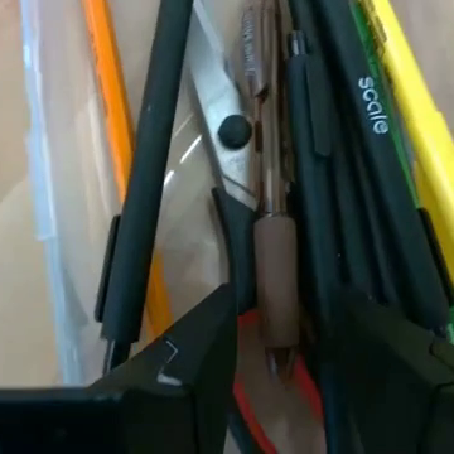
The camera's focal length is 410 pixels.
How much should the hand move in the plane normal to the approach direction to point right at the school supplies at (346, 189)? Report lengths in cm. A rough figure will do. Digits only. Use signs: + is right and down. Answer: 2, -3
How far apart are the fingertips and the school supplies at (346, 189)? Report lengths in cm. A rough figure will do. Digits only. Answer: 4
